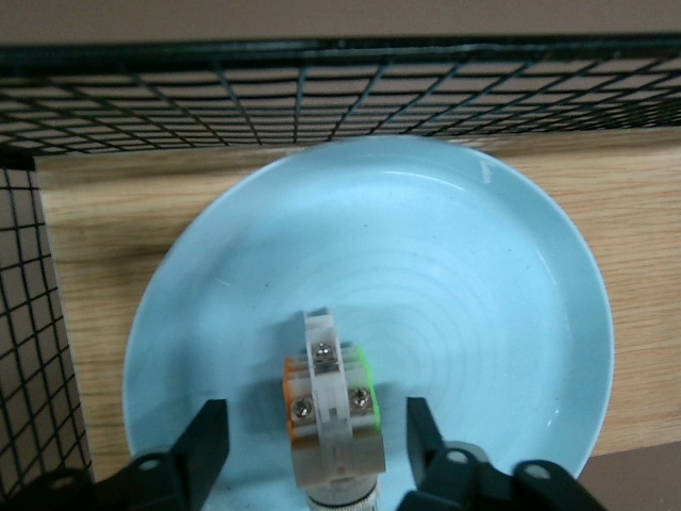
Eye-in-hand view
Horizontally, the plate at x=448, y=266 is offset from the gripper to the right.
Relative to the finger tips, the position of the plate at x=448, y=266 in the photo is higher.
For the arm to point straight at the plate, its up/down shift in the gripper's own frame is 5.9 centimetres up.
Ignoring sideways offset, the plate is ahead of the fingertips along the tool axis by 0.6 centimetres.
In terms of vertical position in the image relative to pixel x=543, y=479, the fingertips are further up.
